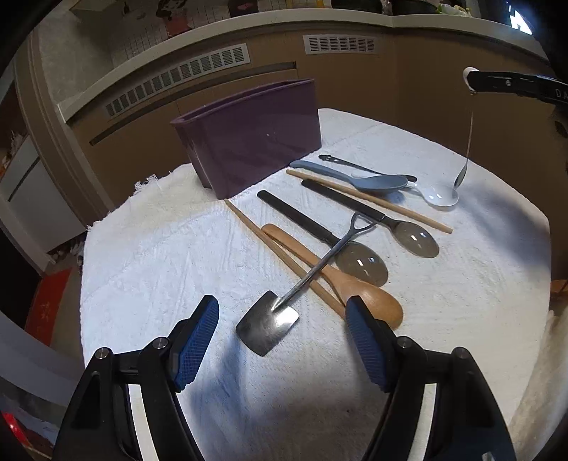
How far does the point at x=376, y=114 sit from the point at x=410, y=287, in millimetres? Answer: ~877 millimetres
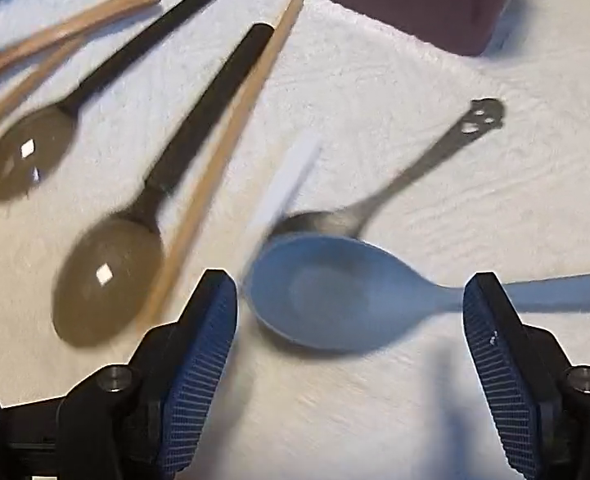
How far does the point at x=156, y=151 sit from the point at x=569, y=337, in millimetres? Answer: ~167 millimetres
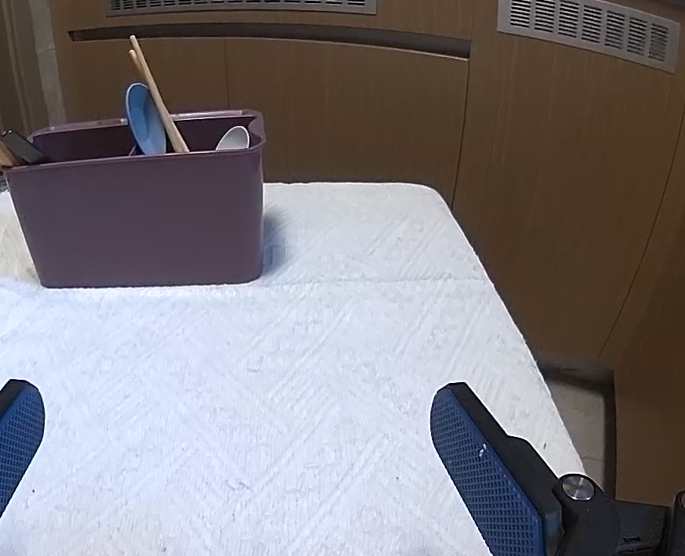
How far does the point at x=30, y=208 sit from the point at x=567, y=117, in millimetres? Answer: ~722 millimetres
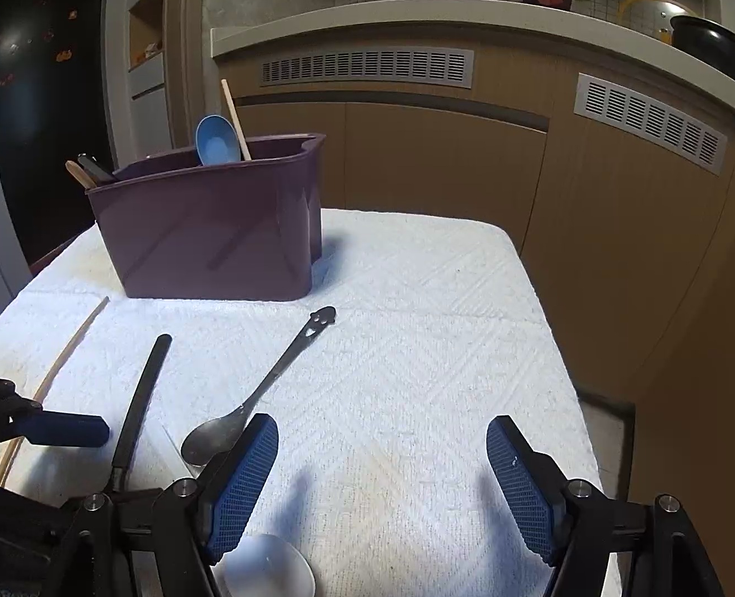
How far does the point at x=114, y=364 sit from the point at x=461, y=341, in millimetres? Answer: ~243 millimetres
